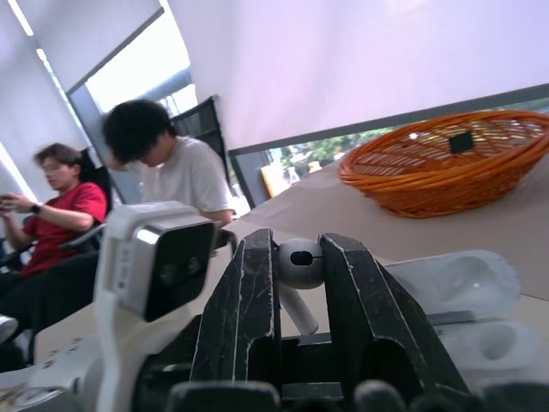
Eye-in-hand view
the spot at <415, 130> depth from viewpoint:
56 centimetres.
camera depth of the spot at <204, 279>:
16 centimetres.
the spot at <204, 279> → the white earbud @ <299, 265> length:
8 centimetres.
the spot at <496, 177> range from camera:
36 centimetres.
